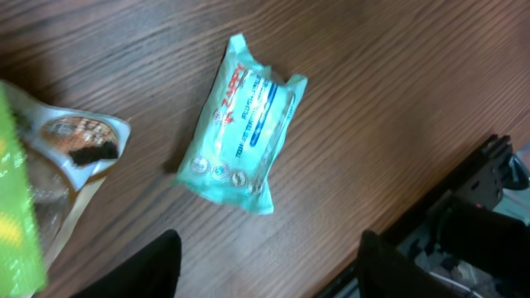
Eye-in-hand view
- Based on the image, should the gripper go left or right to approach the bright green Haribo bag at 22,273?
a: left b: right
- a
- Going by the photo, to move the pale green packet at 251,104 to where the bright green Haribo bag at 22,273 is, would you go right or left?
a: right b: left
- b
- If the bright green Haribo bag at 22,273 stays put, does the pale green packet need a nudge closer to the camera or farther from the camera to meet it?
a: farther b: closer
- b
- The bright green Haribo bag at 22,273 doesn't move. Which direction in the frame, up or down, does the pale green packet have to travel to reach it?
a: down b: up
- a
